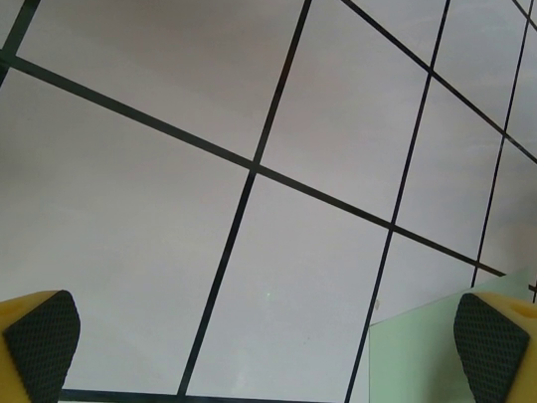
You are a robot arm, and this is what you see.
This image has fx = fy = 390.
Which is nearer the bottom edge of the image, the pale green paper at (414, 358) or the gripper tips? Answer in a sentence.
The pale green paper at (414, 358) is closer to the bottom edge than the gripper tips.

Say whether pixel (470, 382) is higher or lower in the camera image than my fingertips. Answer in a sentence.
Pixel (470, 382) is lower in the camera image.

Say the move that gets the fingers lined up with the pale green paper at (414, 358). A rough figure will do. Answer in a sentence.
Shift 9cm to the right and 14cm down.

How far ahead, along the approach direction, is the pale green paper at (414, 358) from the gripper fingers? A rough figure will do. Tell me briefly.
The pale green paper at (414, 358): 9cm.

